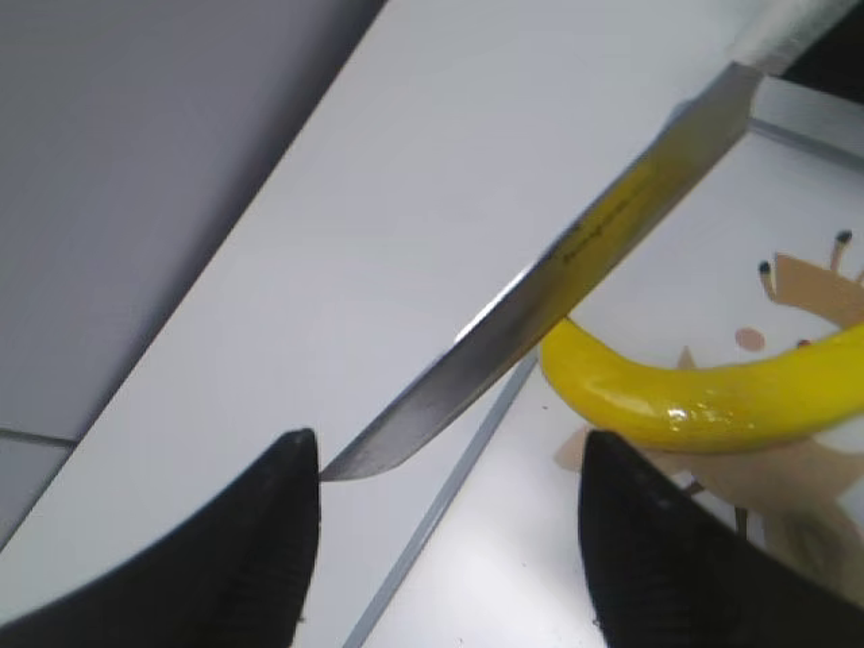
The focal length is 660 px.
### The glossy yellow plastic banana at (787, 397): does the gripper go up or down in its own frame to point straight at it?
down

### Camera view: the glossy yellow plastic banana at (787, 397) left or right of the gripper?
right

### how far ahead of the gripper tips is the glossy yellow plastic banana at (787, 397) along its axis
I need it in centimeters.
14.5 cm

